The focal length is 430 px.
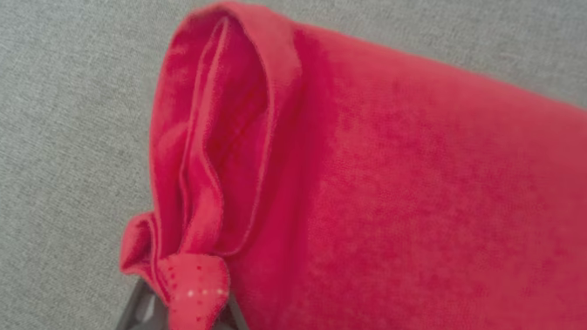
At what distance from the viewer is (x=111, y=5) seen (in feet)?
0.660

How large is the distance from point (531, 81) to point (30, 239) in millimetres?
185

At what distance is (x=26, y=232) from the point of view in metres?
0.156

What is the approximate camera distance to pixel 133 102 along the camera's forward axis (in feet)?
0.570

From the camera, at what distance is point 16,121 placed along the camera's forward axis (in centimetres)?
18.0

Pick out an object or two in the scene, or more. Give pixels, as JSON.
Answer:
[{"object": "cloth", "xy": [423, 275]}]

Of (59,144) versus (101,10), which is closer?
(59,144)

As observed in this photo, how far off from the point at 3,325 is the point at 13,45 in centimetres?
13.7

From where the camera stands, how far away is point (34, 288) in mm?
147

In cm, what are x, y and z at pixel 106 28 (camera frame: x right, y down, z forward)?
(-8.4, -6.2, 19.5)

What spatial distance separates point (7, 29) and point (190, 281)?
0.200 m

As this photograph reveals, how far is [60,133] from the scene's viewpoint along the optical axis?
0.173 metres

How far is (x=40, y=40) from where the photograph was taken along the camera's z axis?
19.9 centimetres

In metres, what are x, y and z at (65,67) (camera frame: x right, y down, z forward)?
(-0.102, -0.046, 0.188)

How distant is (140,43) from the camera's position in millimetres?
187

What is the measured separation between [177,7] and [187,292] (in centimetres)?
15.0
